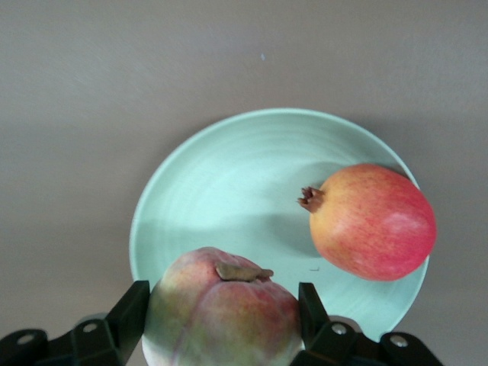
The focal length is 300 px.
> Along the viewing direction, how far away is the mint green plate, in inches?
9 inches
